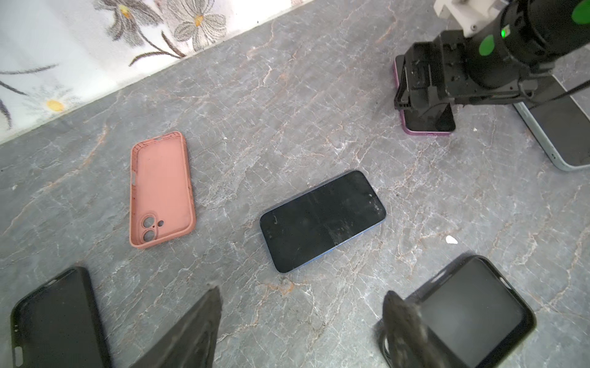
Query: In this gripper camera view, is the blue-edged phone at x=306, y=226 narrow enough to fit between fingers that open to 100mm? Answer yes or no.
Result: Yes
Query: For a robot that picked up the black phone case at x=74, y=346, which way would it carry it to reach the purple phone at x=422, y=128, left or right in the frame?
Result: right
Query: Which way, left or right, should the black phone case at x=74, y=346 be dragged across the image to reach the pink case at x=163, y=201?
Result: right
